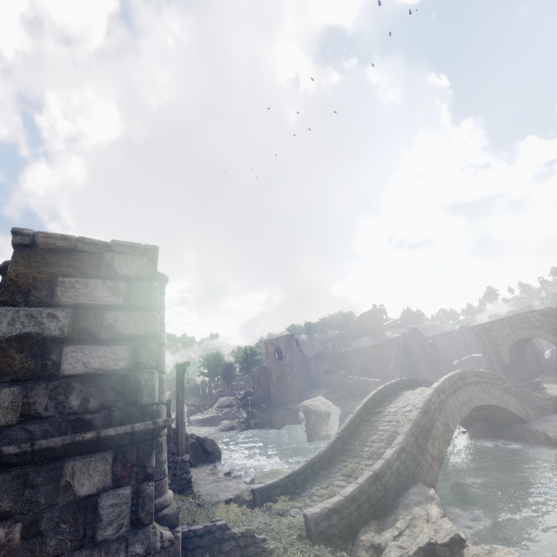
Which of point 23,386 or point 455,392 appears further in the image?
point 455,392

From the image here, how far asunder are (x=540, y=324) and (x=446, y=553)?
23343mm

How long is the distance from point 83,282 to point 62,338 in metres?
1.11

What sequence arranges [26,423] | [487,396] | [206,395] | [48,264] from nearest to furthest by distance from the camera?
[26,423], [48,264], [487,396], [206,395]

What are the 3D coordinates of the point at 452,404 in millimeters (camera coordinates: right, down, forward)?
(7735, 5602, 12406)

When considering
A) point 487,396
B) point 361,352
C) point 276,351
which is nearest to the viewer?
point 487,396

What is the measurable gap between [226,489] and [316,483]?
369 cm

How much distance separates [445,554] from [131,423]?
7396mm

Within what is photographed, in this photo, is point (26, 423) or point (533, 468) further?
point (533, 468)

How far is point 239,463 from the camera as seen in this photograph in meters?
19.5

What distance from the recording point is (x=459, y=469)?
51.2 ft

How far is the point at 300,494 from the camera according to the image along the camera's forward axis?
1102 cm

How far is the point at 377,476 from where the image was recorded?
9.31m

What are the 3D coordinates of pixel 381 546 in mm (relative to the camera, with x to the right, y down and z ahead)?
(2688, 6974, 7258)

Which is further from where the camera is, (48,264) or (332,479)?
(332,479)

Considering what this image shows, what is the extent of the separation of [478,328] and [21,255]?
31626mm

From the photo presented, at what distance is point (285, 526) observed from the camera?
8000mm

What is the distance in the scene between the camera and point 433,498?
8172 mm

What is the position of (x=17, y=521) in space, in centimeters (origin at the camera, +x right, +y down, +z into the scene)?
(-371, 346, 397)

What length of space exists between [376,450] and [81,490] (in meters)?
11.0

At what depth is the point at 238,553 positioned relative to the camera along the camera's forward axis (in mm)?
5824

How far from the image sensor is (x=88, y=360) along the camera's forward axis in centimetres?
504

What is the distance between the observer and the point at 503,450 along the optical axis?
48.0 feet
